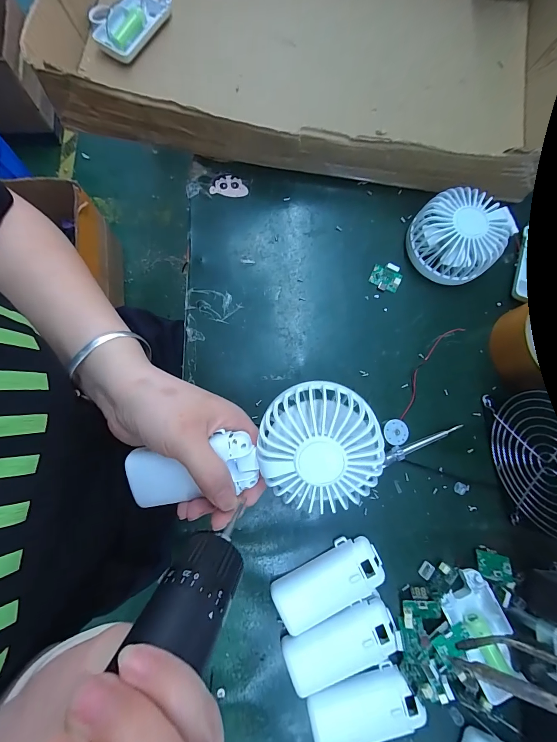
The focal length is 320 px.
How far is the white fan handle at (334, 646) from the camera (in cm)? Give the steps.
Edges: (287, 669), (394, 622)
Actual size ≈ 9.7 cm
Size in the image = √((394 − 287)² + (669 − 622)²) = 117 px
Depth = focal length × actual size ÷ size in the image = 320 × 9.7 ÷ 117 = 26.5 cm
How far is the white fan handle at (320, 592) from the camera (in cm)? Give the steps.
Edges: (276, 610), (378, 554)
Actual size ≈ 9.9 cm
Size in the image = √((378 − 276)² + (610 − 554)²) = 116 px
Depth = focal length × actual size ÷ size in the image = 320 × 9.9 ÷ 116 = 27.3 cm
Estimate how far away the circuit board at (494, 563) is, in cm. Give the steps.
Edges: (475, 549), (513, 581)
Actual size ≈ 4.4 cm
Size in the image = √((513 − 475)² + (581 − 549)²) = 50 px
Depth = focal length × actual size ÷ size in the image = 320 × 4.4 ÷ 50 = 28.2 cm
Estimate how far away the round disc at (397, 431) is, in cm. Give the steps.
Edges: (395, 419), (395, 446)
Actual size ≈ 2.6 cm
Size in the image = 446 − 419 = 27 px
Depth = focal length × actual size ÷ size in the image = 320 × 2.6 ÷ 27 = 30.8 cm
